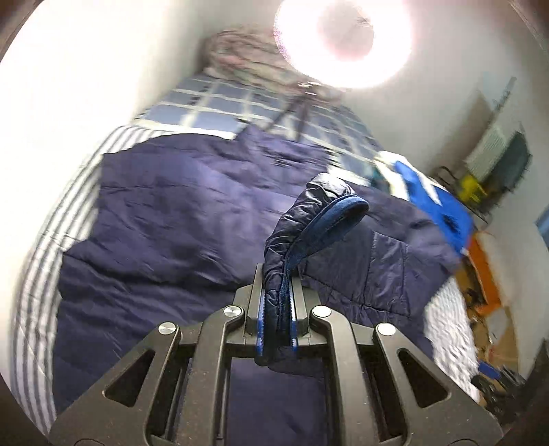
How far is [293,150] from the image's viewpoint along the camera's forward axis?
1.432 ft

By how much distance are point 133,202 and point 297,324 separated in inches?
10.28

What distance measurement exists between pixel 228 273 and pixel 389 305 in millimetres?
172

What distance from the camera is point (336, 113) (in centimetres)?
101.0

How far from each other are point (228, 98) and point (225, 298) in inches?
26.77

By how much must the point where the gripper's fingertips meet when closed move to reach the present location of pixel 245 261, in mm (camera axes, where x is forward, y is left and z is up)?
(117, 35, -18)

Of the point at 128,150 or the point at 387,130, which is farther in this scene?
the point at 387,130

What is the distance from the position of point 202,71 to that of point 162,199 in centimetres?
87.1

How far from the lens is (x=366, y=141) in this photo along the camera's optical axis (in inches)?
34.98

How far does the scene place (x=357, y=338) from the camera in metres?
0.065

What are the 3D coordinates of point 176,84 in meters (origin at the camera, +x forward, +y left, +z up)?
(0.631, 0.375, 0.505)

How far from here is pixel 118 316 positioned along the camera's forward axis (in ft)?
0.490

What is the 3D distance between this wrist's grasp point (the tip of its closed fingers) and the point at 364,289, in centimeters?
9.1

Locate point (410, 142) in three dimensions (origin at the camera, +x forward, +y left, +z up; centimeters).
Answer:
(166.4, -129.9, 72.9)

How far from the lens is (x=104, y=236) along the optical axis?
0.619ft

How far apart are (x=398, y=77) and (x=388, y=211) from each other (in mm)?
1563

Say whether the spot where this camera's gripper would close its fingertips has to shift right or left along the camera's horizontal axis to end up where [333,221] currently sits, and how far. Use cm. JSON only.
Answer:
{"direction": "right", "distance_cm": 2.9}

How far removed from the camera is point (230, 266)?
9.27 inches

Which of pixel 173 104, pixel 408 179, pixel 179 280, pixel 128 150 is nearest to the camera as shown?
pixel 179 280

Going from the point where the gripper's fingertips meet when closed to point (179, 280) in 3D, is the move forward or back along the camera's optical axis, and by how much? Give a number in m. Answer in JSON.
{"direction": "forward", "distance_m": 0.070}

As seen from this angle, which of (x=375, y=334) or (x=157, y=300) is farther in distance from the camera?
(x=157, y=300)

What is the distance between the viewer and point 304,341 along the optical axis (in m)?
0.066

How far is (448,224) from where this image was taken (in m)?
0.391

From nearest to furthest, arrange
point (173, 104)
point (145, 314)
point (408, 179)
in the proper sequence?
point (145, 314)
point (408, 179)
point (173, 104)

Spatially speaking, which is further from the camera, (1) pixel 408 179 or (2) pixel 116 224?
(1) pixel 408 179

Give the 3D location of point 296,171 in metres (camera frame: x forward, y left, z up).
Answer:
(0.406, -0.040, 0.091)

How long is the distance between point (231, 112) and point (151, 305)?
1.891 ft
